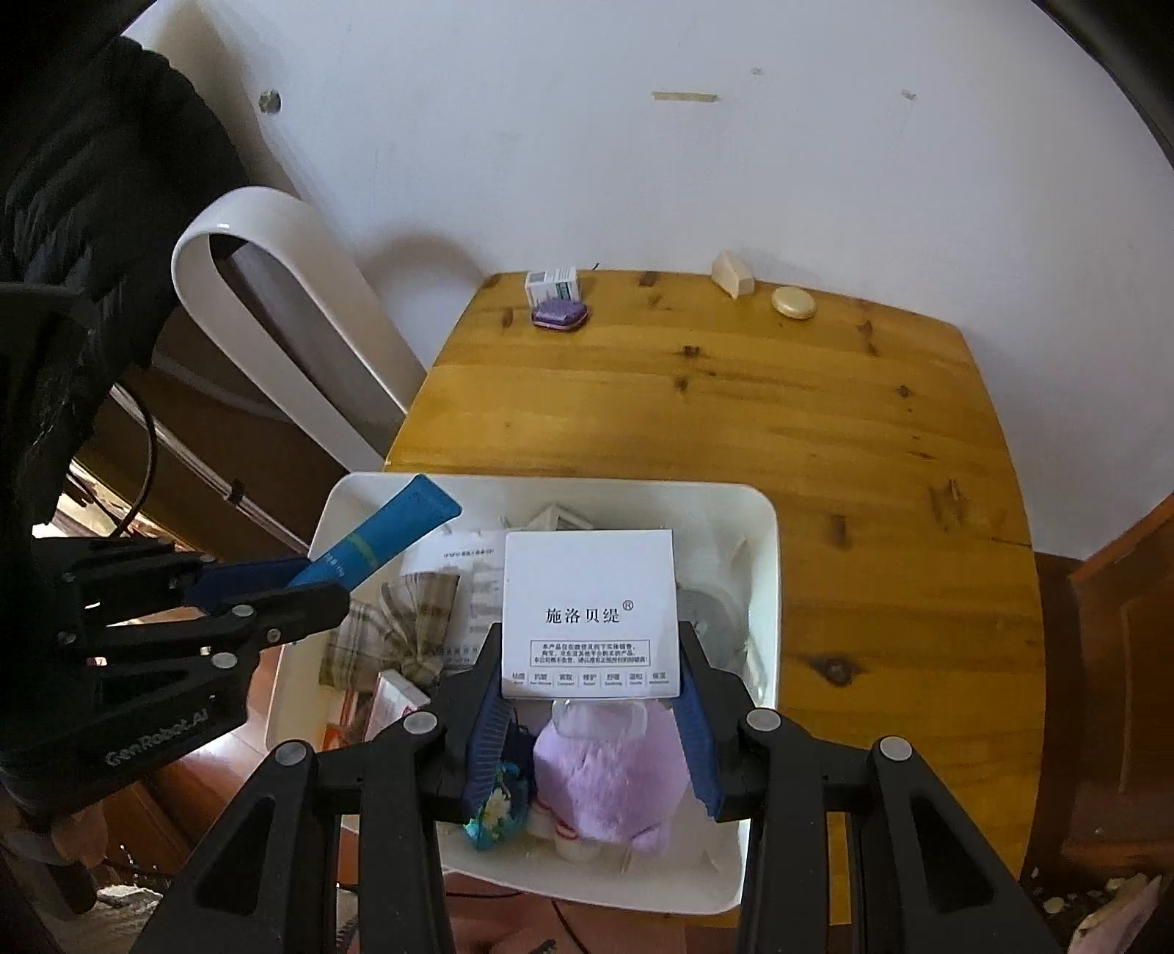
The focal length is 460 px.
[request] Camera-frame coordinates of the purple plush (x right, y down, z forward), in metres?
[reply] (0.006, 0.132, 0.207)
